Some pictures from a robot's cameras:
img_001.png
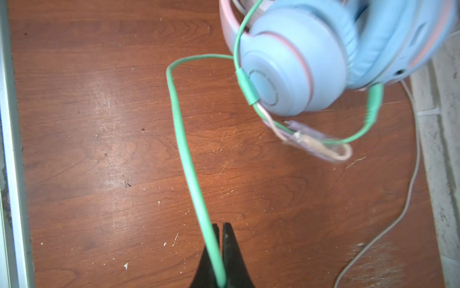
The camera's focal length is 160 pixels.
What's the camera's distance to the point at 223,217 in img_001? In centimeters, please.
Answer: Around 25.5 cm.
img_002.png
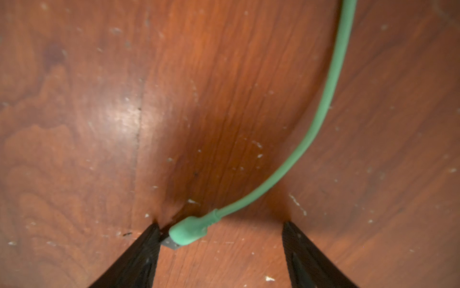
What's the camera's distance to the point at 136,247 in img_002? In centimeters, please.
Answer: Around 7.3 cm.
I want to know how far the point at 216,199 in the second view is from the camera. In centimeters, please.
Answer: Around 8.6 cm.
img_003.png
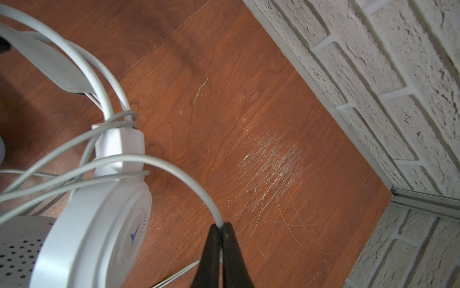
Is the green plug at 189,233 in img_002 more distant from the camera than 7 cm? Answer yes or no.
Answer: Yes.
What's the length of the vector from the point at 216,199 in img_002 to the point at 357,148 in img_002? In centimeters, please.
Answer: Around 7.0 cm.
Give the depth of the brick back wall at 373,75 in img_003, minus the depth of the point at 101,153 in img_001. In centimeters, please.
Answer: 6.4 cm.
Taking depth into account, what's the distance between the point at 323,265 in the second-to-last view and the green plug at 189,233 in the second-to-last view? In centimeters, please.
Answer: Around 6.4 cm.
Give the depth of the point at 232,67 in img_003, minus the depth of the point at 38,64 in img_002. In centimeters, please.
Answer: 25.1 cm.
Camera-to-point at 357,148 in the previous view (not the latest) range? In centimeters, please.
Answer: Around 7.2 cm.
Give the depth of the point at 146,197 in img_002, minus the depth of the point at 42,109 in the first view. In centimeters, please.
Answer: -13.1 cm.
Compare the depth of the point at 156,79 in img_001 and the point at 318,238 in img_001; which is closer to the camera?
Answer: The point at 156,79 in img_001.
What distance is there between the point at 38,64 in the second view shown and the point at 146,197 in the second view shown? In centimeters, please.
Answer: Around 6.6 cm.
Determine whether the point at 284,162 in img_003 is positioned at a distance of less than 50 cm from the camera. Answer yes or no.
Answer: Yes.
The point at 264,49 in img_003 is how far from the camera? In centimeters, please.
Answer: Around 32.6 cm.
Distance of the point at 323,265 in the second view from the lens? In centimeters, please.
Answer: Around 6.4 cm.
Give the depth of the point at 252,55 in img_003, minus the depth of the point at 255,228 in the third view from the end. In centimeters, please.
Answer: 5.4 cm.
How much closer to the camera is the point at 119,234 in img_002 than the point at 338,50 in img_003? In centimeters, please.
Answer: 20.2 cm.
